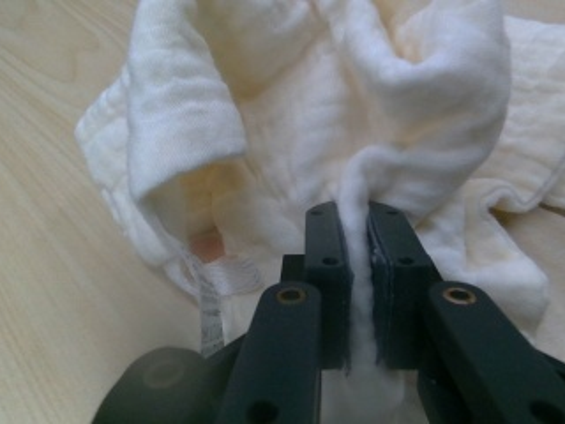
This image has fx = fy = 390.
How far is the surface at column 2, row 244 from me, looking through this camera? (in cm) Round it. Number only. 16
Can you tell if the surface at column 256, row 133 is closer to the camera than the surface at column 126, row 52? yes
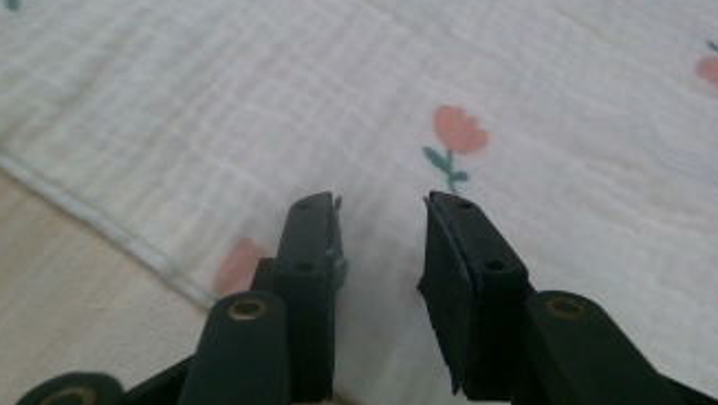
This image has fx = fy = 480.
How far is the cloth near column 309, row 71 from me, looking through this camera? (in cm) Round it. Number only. 14
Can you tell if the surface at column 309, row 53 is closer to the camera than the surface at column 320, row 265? no
